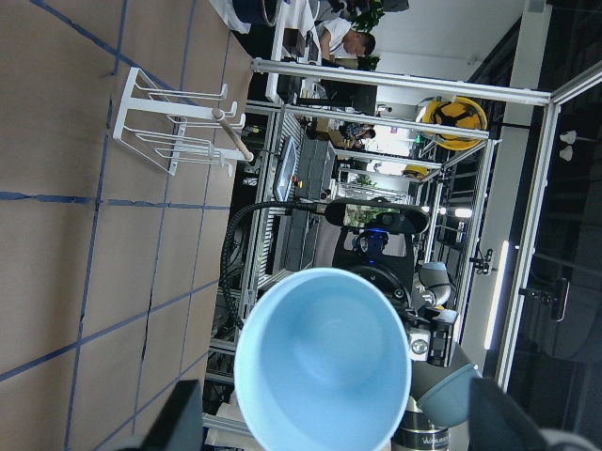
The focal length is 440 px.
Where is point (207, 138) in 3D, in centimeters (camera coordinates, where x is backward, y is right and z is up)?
(-111.5, -25.0, 22.2)

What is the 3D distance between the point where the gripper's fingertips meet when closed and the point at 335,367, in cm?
7.1

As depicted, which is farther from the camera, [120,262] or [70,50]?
[120,262]

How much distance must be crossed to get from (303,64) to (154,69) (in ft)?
2.149

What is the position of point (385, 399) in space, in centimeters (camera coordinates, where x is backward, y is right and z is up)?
(-20.3, 3.7, -8.2)

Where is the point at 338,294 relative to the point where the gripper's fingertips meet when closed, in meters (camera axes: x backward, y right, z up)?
(-0.065, 0.005, 0.022)

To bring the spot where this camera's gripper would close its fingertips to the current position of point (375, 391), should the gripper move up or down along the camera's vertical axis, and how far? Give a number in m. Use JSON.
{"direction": "down", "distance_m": 0.023}

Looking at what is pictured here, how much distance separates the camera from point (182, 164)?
1.008m

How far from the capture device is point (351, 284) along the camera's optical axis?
0.204m

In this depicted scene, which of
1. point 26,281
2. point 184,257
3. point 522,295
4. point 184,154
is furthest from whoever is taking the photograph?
point 522,295

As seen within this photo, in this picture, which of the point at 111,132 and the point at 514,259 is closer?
the point at 111,132

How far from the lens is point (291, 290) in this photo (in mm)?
212

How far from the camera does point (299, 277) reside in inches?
7.87

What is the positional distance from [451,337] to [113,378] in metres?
0.783

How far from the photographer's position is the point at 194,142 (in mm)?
1047

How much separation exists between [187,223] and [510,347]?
101.8 centimetres

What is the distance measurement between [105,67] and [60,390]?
20.48 inches

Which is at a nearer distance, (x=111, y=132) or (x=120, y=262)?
(x=111, y=132)

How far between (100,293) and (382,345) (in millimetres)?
676

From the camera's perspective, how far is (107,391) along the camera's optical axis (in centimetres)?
84.5

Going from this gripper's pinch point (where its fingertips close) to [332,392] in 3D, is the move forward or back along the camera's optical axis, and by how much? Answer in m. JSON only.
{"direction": "forward", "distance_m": 0.062}

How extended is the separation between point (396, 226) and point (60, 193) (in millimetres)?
504

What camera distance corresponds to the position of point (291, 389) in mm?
217

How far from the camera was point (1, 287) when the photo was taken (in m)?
0.545

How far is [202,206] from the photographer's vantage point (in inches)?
46.04

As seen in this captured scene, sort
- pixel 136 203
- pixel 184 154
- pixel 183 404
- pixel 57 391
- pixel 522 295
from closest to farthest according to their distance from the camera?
pixel 183 404 < pixel 57 391 < pixel 136 203 < pixel 184 154 < pixel 522 295

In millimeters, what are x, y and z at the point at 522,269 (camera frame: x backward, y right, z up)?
(-1287, 644, -131)
